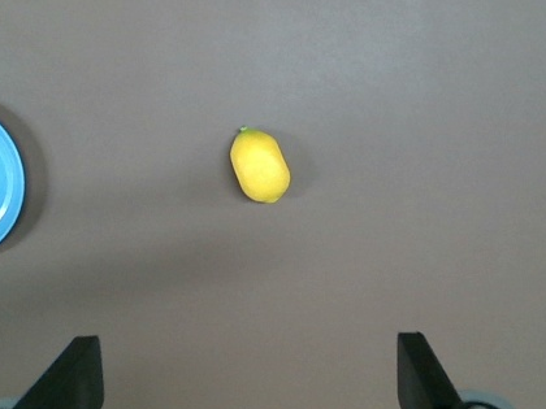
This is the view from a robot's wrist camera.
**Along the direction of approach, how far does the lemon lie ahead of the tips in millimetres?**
393 millimeters

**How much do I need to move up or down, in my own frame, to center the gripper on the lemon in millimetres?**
9 millimeters up

